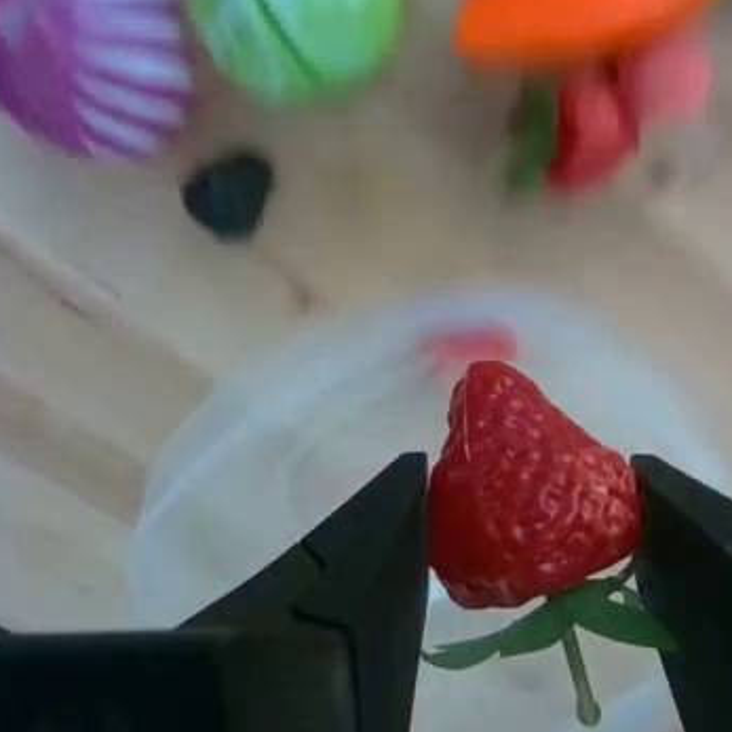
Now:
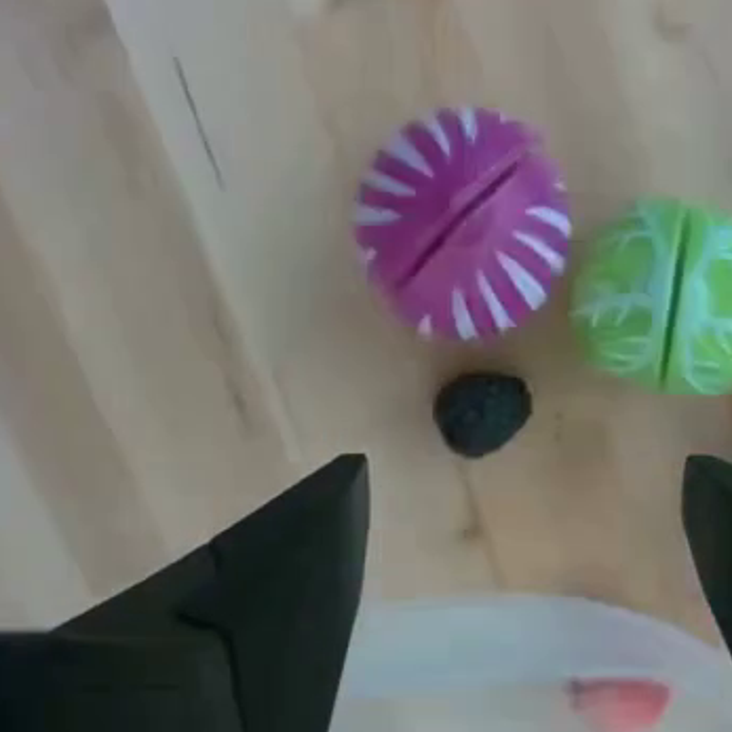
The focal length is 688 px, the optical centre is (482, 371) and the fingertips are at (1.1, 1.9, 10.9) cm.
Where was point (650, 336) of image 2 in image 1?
[262, 41]
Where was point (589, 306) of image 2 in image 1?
[213, 52]
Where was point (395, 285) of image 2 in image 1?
[37, 125]
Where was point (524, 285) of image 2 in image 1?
[153, 67]
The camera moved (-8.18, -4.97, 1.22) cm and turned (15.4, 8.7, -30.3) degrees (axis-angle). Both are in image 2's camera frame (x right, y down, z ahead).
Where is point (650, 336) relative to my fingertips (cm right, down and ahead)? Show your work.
In image 1: (262, 41)
Lens distortion: small
Without the rotation = (262, 41) rotated by (-15.4, -8.7, 30.3) degrees = (318, 146)
Disparity in x = 318 − 650 = -332 px
Pixels from centre = 318 − 482 = -164 px
Depth = (focal length × move right − pixels from centre × move ahead) ÷ disparity = (688 × (-8.18) − (-164) × 1.22) ÷ (-332) = (-5627.84 − (-200.08)) ÷ (-332) = -5427.76 ÷ (-332) = 16.3 cm
Right of the camera = (x − centre x) × depth ÷ focal length = (650 − 482) × 16.3 ÷ 688 = 4.0 cm
Down from the camera = (y − centre y) × depth ÷ focal length = (336 − 371) × 16.3 ÷ 688 = -0.8 cm
From the fingertips = (right, down, depth) − fingertips = (4.0, -0.8, 16.3) − (1.1, 1.9, 10.9) = (2.9, -2.7, 5.4) cm
Between the fingers? no
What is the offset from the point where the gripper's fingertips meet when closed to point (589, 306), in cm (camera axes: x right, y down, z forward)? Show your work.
In image 1: (213, 52)
Lens distortion: small
Without the rotation = (213, 52) rotated by (-15.4, -8.7, 30.3) degrees = (272, 129)
Disparity in x = 272 − 589 = -317 px
Pixels from centre = 272 − 482 = -210 px
Depth = (focal length × move right − pixels from centre × move ahead) ÷ disparity = (688 × (-8.18) − (-210) × 1.22) ÷ (-317) = (-5627.84 − (-256.2)) ÷ (-317) = -5371.64 ÷ (-317) = 16.9 cm
Right of the camera = (x − centre x) × depth ÷ focal length = (589 − 482) × 16.9 ÷ 688 = 2.6 cm
Down from the camera = (y − centre y) × depth ÷ focal length = (306 − 371) × 16.9 ÷ 688 = -1.6 cm
From the fingertips = (right, down, depth) − fingertips = (2.6, -1.6, 16.9) − (1.1, 1.9, 10.9) = (1.5, -3.5, 6.0) cm
Between the fingers? no
